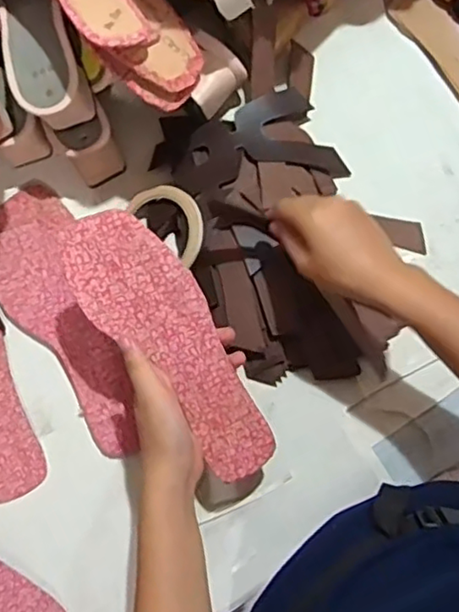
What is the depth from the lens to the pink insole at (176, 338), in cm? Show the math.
Edge pixels: (77, 219), (270, 457)
Actual size across the view ≈ 24.6 cm
Size in the image = √((270 − 77)² + (457 − 219)²) = 306 px
Focal length ≈ 630 px
Depth = focal length × actual size ÷ size in the image = 630 × 24.6 ÷ 306 = 50.6 cm
